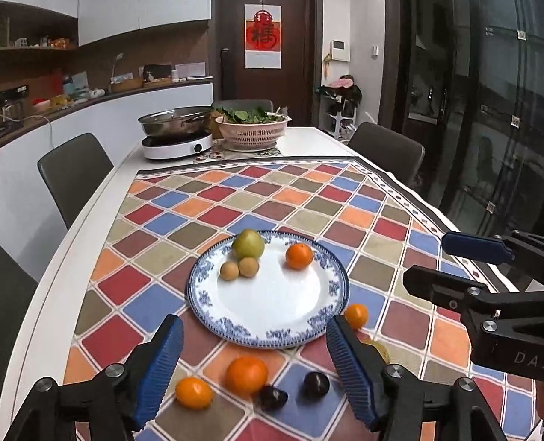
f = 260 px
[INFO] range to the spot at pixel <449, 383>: 21.8 cm
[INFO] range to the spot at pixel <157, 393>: 7.2 cm
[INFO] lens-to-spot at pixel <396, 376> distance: 6.8 cm
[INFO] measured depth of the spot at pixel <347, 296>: 32.5 cm
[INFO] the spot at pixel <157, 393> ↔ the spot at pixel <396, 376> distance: 8.3 cm
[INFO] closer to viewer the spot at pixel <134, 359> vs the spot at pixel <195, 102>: the spot at pixel <134, 359>
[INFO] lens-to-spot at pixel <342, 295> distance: 32.9 cm
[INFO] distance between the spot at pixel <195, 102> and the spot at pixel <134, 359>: 204.0 cm
